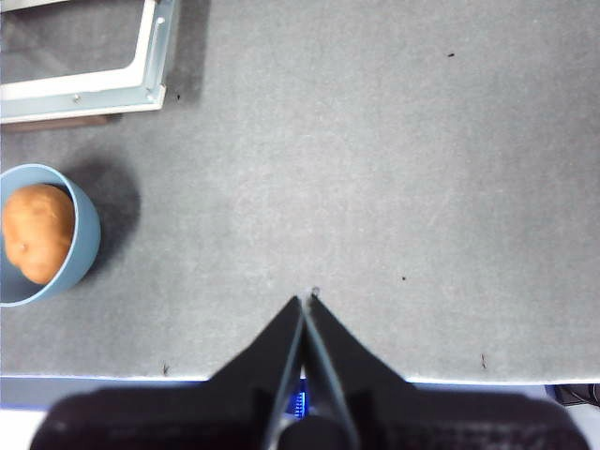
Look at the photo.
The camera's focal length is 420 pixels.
Question: Depth estimate for point x=429, y=314, please.
Answer: 311 millimetres

Question: how far point x=63, y=288 from point x=429, y=314
Answer: 295 millimetres

Question: Range to point x=570, y=381?
Answer: 282 millimetres

Question: Q: distance between point x=300, y=276 and point x=385, y=190?
Answer: 97 millimetres

Question: What is the depth value of point x=222, y=106?
Answer: 393 millimetres

Question: Please compare point x=300, y=276 and point x=167, y=22 and say which is nearer to the camera.
Answer: Point x=300, y=276

Question: Give me the direct distance from point x=167, y=22 to point x=570, y=381.
Answer: 439 millimetres

Question: Determine whether point x=63, y=288 is located at a distance greater than 200 millimetres from the camera. (Y/N)
Answer: Y

